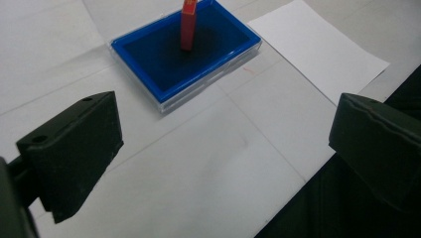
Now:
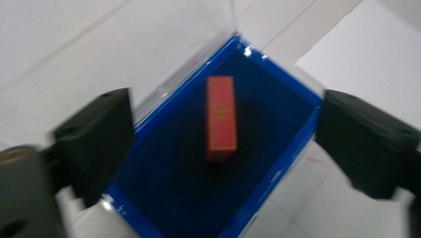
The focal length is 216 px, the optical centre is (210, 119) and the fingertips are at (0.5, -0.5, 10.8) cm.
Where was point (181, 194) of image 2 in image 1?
[162, 61]
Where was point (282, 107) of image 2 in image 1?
[231, 34]
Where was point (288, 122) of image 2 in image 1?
[233, 41]
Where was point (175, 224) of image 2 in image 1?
[156, 73]
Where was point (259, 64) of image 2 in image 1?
[221, 13]
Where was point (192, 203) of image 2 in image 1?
[168, 66]
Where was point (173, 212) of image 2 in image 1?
[156, 68]
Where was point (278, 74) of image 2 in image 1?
[232, 19]
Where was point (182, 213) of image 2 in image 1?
[161, 69]
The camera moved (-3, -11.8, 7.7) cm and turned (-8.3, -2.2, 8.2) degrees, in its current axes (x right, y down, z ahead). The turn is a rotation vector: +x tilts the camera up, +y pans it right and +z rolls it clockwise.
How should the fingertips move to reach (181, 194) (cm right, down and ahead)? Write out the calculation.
Same point in image 1: (162, 61)
Lens distortion: small
With the camera's turn undone = (162, 61) rotated by (8.3, 2.2, -8.2) degrees = (158, 34)
Parallax in y = 34 - 194 = -160 px
Pixels from centre = 34 - 119 = -85 px
Depth = (focal length * move down - pixels from centre * move ahead) / parallax = (216 * (-11.8) - (-85) * 7.7) / (-160) = (-2548.8 - (-654.5)) / (-160) = -1894.3 / (-160) = 11.8 cm
Right of the camera = (x - centre x) * depth / focal length = (181 - 210) * 11.8 / 216 = -1.6 cm
Down from the camera = (y - centre y) * depth / focal length = (194 - 119) * 11.8 / 216 = 4.1 cm
Offset = (right, down, depth) - fingertips = (-1.6, 4.1, 11.8) - (0.5, -0.5, 10.8) = (-2.1, 4.6, 1.0) cm
Between the fingers? no
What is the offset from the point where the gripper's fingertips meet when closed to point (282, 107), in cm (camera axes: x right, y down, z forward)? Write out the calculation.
Same point in image 1: (231, 34)
Lens distortion: small
With the camera's turn undone = (231, 34) rotated by (8.3, 2.2, -8.2) degrees = (226, -8)
Parallax in y = -8 - 107 = -115 px
Pixels from centre = -8 - 119 = -127 px
Depth = (focal length * move down - pixels from centre * move ahead) / parallax = (216 * (-11.8) - (-127) * 7.7) / (-115) = (-2548.8 - (-977.9)) / (-115) = -1570.9 / (-115) = 13.7 cm
Right of the camera = (x - centre x) * depth / focal length = (282 - 210) * 13.7 / 216 = 4.6 cm
Down from the camera = (y - centre y) * depth / focal length = (107 - 119) * 13.7 / 216 = -0.8 cm
Offset = (right, down, depth) - fingertips = (4.6, -0.8, 13.7) - (0.5, -0.5, 10.8) = (4.1, -0.3, 2.9) cm
Between the fingers? no
